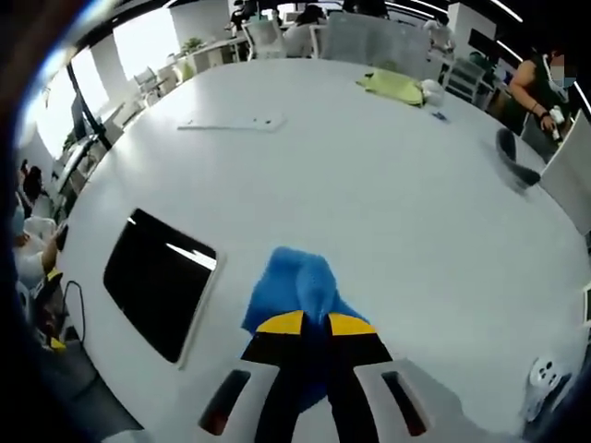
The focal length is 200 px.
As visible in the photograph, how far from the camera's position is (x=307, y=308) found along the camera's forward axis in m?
0.107

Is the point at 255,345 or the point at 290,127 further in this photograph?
the point at 290,127

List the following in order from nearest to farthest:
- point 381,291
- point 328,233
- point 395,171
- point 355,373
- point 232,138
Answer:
1. point 355,373
2. point 381,291
3. point 328,233
4. point 395,171
5. point 232,138

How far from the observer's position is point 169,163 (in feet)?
1.017

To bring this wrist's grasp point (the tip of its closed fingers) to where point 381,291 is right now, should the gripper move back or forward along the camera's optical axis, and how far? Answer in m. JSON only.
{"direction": "forward", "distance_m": 0.064}

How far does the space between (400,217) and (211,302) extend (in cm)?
25.3

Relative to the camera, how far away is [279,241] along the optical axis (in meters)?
0.224

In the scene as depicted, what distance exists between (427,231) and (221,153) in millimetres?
350

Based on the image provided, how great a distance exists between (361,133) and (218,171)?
0.259m

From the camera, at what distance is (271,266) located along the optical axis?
0.128m

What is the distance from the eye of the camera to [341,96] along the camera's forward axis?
1.317 feet

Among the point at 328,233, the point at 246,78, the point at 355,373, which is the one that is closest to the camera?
the point at 355,373

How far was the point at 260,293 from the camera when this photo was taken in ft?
0.393

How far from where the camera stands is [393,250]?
213mm

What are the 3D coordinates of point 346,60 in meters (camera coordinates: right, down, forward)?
(0.175, -0.731, 0.618)

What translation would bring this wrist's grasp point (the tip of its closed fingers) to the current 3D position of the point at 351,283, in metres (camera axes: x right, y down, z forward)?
(0.036, 0.006, 0.070)

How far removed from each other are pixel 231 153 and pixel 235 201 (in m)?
0.110

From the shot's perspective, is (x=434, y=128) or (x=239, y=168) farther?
(x=434, y=128)

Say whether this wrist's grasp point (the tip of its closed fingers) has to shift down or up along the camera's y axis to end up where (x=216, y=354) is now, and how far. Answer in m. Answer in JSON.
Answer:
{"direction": "down", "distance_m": 0.085}

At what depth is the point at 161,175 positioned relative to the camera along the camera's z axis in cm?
29.6

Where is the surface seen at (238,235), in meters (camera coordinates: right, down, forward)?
(-0.084, 0.012, 0.229)

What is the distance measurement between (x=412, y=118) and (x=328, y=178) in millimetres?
300

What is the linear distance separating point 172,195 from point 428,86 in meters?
0.741

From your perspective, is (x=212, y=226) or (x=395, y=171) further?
(x=395, y=171)

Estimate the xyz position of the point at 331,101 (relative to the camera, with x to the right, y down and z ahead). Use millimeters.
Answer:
(58, -287, 385)

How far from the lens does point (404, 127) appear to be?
13.22 inches

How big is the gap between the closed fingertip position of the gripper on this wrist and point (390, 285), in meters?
0.105
